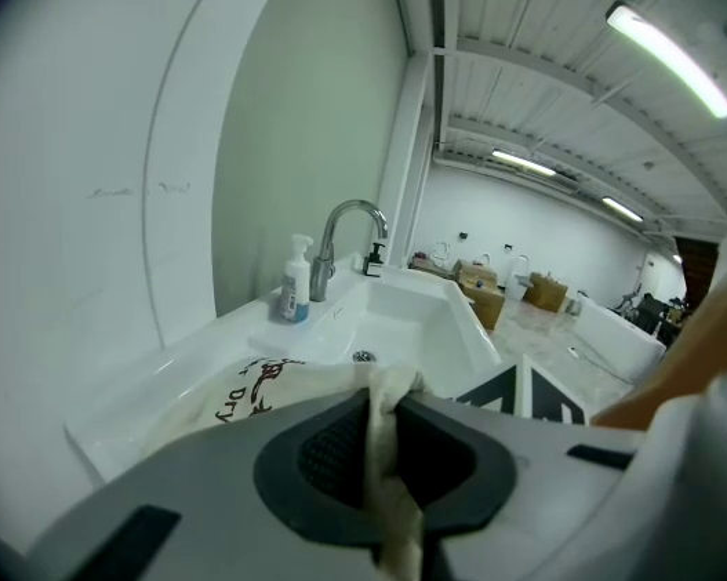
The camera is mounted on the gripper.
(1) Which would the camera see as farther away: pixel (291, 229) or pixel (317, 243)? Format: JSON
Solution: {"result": "pixel (317, 243)"}
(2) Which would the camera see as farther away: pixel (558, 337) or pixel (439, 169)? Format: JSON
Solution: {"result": "pixel (439, 169)"}
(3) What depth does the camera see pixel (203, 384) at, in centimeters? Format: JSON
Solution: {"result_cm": 23.1}
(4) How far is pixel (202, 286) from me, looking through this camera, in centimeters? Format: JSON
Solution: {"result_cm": 26.3}
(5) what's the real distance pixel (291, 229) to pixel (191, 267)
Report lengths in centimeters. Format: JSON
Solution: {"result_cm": 48.5}
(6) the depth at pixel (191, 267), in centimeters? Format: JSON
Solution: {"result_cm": 23.9}
